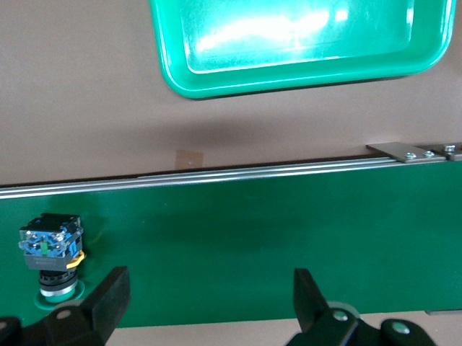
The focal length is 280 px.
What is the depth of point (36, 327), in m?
0.105
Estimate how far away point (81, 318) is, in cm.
10.4
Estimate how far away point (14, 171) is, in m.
0.311
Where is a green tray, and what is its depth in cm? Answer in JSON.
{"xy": [221, 47], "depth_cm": 26.6}
